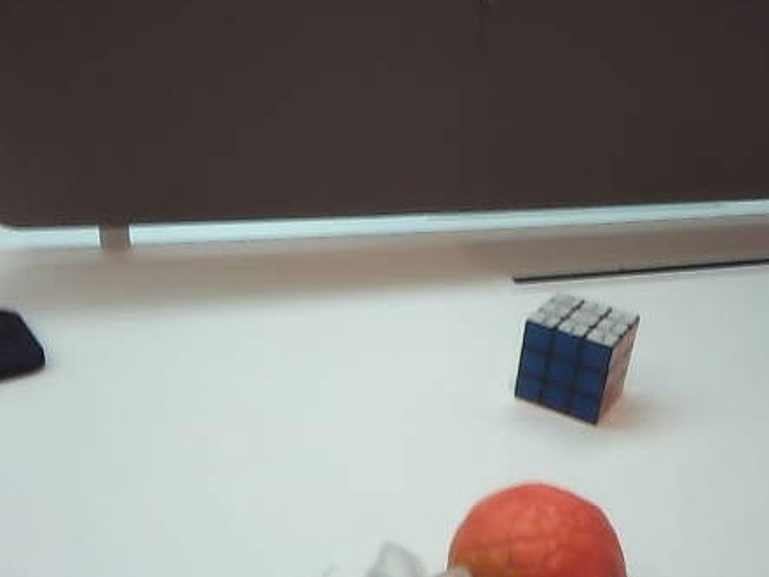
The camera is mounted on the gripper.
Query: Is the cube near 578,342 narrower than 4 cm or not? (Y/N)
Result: N
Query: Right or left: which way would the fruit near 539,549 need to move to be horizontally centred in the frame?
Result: Left
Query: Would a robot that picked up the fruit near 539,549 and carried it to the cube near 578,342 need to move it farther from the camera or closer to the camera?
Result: Farther
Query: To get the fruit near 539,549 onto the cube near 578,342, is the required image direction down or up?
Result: Up
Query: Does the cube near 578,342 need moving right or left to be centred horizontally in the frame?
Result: Left
